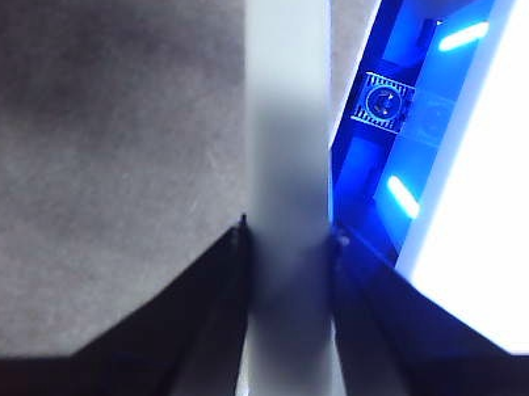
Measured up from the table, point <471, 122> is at 0.0 centimetres.
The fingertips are 10.7 centimetres off the table.
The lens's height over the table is 23.7 centimetres.
